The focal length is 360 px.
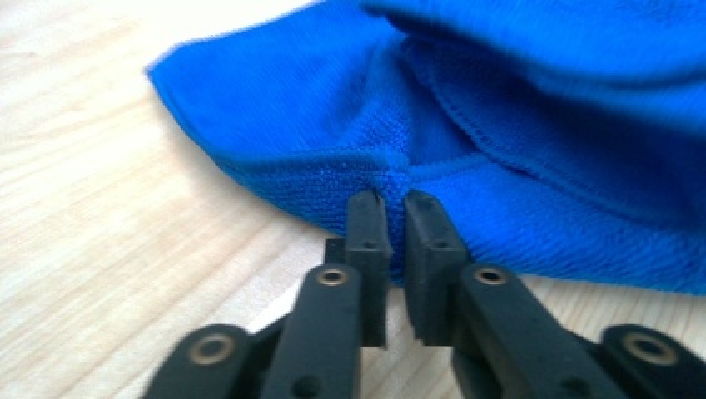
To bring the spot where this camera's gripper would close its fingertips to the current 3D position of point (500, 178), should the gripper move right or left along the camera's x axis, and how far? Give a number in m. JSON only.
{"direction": "right", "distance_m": 0.038}

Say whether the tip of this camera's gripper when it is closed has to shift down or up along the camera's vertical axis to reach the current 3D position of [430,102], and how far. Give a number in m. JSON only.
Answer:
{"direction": "up", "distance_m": 0.044}

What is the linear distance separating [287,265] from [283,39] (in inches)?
4.25

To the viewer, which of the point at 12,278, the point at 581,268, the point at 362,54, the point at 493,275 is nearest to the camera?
the point at 493,275

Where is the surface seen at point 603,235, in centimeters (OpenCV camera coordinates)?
(6.9, 1.0, 9.9)

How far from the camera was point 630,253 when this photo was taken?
0.096m

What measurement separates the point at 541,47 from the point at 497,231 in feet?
0.175

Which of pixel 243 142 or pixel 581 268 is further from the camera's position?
pixel 243 142

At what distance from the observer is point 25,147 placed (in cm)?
14.3

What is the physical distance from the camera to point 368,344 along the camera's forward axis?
7.7 cm

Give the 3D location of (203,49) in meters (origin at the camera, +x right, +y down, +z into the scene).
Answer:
(-0.067, -0.067, 0.161)

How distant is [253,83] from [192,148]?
0.119ft

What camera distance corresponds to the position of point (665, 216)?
0.329 feet

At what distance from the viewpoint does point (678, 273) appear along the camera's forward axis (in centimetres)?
9.6

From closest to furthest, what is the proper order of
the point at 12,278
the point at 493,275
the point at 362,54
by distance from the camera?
1. the point at 493,275
2. the point at 12,278
3. the point at 362,54

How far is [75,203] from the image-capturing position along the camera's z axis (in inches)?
5.11

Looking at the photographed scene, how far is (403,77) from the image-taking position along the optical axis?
0.135 m

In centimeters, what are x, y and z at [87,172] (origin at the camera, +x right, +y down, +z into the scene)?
(-10.2, -1.1, 13.7)

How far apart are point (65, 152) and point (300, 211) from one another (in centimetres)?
10.6

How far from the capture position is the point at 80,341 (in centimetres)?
10.6

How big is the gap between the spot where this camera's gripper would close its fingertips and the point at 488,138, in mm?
48

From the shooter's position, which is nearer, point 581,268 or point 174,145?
point 581,268

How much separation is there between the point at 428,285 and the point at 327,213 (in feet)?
0.121

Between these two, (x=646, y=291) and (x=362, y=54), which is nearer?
(x=646, y=291)

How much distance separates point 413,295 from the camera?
8.3cm

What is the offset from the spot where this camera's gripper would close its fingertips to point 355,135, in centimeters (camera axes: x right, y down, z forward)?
(-0.9, -2.8, 0.1)

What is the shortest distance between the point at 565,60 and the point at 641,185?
0.045m
